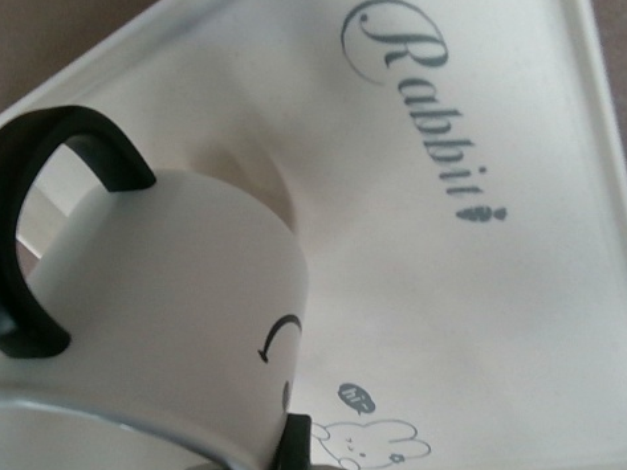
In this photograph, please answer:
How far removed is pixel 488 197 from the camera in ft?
0.587

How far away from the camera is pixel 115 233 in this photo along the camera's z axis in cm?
13.0

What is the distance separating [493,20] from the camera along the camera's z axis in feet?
0.471

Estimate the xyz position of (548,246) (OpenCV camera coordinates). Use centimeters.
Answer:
(8.5, 0.5, 18.7)

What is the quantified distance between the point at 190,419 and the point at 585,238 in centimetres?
14.8

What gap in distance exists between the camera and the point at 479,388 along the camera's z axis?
244mm

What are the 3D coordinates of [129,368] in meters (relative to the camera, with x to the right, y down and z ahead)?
(-0.039, 0.028, 0.106)

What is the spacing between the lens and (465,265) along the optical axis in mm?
199

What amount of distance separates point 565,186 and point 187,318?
0.128 m

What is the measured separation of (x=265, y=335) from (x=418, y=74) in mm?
89

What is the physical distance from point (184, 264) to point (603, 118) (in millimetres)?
129

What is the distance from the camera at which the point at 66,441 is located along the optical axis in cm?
15.7

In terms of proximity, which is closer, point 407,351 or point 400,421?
point 407,351

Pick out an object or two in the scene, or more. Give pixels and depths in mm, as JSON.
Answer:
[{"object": "cup", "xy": [163, 303], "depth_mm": 119}]

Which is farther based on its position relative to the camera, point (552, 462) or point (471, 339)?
point (552, 462)

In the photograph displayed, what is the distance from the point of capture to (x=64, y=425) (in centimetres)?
15.7

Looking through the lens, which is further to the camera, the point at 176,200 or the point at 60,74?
the point at 60,74

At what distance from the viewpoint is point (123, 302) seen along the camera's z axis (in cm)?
11.6
